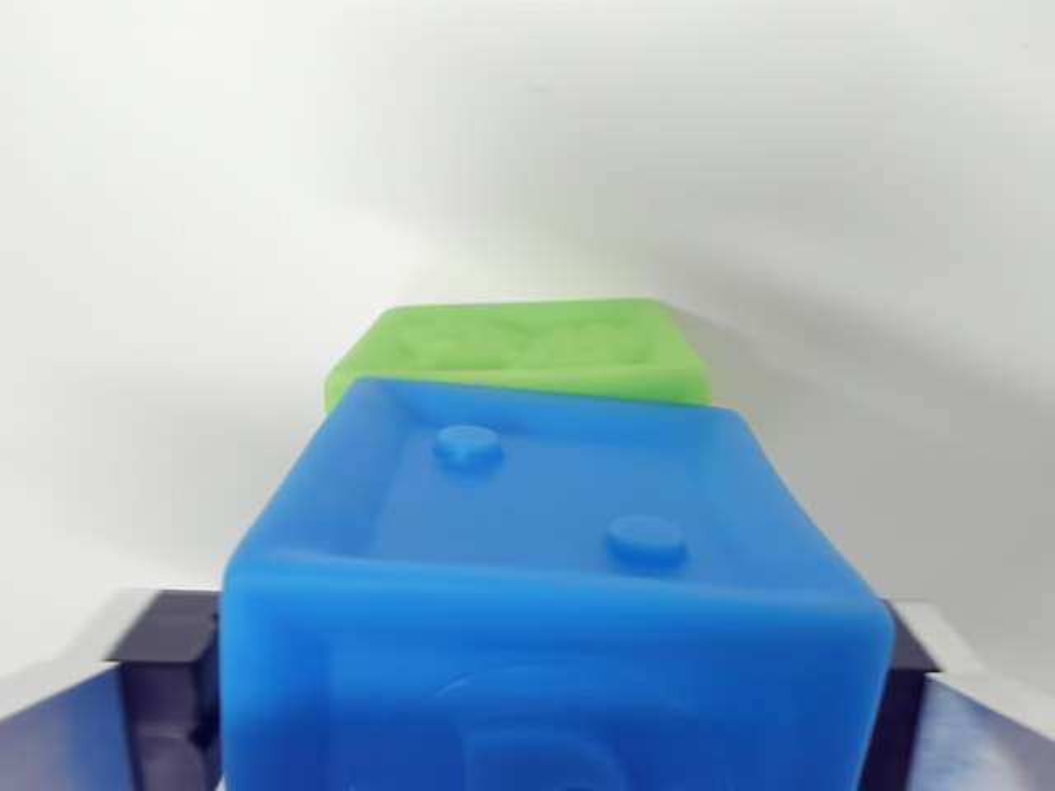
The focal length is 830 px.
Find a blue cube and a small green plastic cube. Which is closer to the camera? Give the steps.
Blue cube: at (497, 589), depth ≈ 7.0 cm
Small green plastic cube: at (599, 346), depth ≈ 13.0 cm
Compare the depths: 7.0 < 13.0
Closer: blue cube
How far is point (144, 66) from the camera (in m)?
0.151
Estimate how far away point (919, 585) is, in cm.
18.0
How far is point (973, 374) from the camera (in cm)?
16.6
